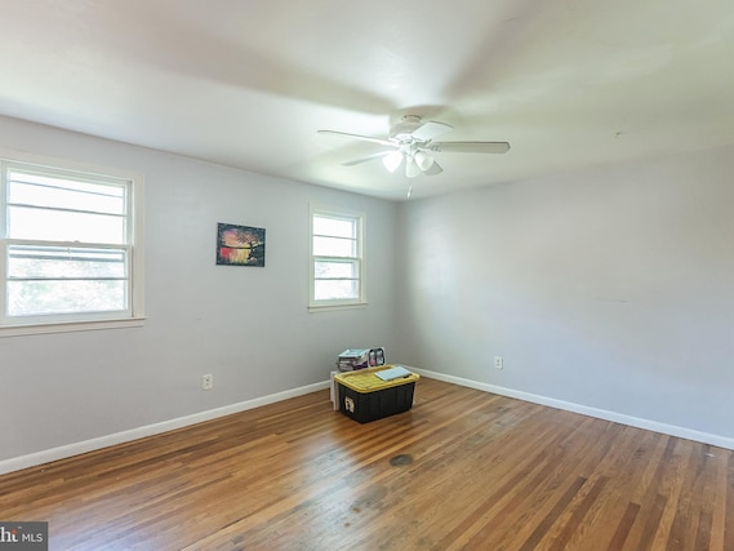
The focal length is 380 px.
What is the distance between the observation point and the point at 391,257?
5301mm

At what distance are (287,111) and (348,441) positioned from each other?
249cm

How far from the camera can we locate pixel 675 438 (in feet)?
10.2

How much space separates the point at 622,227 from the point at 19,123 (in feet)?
15.8

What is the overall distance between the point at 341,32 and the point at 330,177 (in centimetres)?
239

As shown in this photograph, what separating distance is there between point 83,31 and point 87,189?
1630mm

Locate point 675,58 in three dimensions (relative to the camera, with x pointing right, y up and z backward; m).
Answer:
(1.45, 1.02, -1.76)

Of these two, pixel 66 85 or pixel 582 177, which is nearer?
pixel 66 85

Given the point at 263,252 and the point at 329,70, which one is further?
the point at 263,252

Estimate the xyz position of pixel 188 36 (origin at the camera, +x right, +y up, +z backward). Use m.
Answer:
(-0.78, 1.05, -1.68)

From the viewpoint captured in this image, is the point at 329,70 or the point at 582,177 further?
the point at 582,177

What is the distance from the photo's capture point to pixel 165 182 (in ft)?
10.7

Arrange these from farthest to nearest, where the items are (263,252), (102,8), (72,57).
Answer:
1. (263,252)
2. (72,57)
3. (102,8)

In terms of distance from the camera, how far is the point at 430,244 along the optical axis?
16.3 feet

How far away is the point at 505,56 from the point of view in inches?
69.5

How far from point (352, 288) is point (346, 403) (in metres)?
1.64

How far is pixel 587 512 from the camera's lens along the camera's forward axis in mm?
2141

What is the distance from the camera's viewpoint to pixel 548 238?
3.92m

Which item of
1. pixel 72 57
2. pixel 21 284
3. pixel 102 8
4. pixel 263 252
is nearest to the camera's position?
pixel 102 8

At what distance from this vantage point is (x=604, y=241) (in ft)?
11.7

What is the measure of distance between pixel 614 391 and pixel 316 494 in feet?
9.42

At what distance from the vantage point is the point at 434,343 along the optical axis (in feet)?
16.2

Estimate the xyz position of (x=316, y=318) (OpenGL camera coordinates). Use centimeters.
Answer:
(-58, -49, -440)
